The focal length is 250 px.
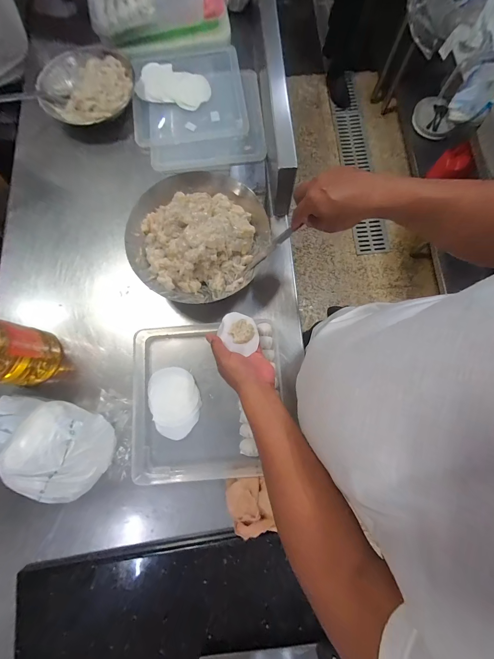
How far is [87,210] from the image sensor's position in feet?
2.105

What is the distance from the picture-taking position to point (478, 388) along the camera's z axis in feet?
0.562

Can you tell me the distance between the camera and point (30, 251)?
1.980ft

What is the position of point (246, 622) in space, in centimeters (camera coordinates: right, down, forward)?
(0.0, 50.5, 43.8)

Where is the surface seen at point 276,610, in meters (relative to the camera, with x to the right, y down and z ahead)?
(0.051, 0.486, 0.441)

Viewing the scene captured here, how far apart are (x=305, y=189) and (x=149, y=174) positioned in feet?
1.520

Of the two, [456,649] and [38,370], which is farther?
[38,370]

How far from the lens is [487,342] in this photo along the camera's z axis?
172 mm

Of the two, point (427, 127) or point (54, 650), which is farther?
point (427, 127)

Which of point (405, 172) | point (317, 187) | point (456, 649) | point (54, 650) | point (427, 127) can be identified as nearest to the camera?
point (456, 649)

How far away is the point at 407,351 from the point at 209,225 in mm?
425

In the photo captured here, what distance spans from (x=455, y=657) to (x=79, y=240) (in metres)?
0.816

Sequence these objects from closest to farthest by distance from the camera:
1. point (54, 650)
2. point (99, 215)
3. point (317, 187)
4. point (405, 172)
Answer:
point (317, 187), point (54, 650), point (99, 215), point (405, 172)

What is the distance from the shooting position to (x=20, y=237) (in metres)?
0.609

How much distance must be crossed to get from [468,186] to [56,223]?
80.9 cm

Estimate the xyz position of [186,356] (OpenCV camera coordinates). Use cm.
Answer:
(-13.1, 5.9, 55.4)

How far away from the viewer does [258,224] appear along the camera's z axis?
1.865 ft

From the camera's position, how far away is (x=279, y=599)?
445 millimetres

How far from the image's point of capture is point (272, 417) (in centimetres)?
37.5

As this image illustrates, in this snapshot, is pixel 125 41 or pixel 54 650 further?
pixel 125 41

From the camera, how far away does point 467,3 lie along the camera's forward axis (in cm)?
98.2

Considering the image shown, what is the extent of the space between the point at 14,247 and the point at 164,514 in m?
0.687

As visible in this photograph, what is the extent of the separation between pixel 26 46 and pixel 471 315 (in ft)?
4.145
